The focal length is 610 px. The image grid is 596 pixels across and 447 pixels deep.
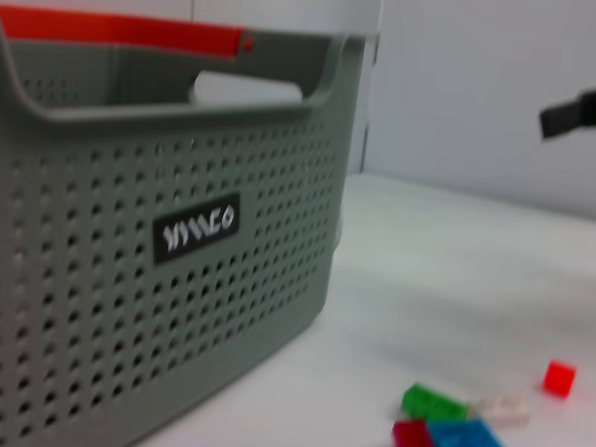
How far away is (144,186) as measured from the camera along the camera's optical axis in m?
0.251

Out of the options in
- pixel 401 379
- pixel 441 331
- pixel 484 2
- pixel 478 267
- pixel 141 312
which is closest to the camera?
pixel 141 312

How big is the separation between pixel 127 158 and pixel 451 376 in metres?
0.252

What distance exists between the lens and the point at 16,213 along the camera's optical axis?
21.0 cm

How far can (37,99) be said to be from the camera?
1.535ft

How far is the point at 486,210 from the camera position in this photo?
0.803 m

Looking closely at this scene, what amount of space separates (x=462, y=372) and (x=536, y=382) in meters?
0.046

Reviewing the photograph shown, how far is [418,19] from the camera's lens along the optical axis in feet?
2.859

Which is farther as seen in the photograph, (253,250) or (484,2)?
(484,2)

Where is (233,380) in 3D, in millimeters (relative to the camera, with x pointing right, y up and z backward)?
(-38, -92, -356)

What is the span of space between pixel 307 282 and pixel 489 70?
1.878 ft

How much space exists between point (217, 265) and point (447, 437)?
14.4 cm

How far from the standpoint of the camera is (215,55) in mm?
490

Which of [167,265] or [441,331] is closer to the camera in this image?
[167,265]

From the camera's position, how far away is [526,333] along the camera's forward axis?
45.8cm

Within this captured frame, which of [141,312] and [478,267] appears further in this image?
[478,267]

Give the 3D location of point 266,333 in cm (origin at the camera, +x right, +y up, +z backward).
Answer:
(-1.9, -6.5, -36.1)

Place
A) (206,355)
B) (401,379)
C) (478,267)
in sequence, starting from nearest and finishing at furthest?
(206,355)
(401,379)
(478,267)

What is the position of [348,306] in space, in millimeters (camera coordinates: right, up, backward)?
(39, -65, -474)

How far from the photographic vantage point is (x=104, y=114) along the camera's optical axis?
0.722 ft

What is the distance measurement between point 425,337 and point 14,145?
0.315m

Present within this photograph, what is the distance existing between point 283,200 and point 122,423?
0.462 feet

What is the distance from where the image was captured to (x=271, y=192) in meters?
0.329
